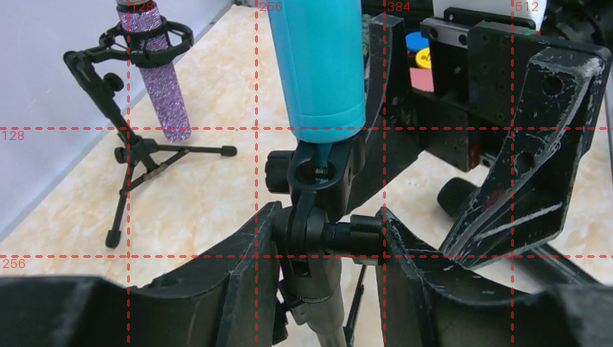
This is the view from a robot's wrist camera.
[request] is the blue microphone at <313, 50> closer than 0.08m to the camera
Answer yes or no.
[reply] no
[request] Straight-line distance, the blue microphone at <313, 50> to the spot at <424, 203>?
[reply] 0.356m
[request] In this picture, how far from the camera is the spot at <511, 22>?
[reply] 0.162m
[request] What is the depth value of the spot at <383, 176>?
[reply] 0.243m
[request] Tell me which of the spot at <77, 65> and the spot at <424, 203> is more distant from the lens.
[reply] the spot at <424, 203>
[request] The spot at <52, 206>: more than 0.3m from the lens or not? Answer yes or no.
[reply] yes
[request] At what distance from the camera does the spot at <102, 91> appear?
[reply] 0.403m
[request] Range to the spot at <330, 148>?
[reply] 0.142m
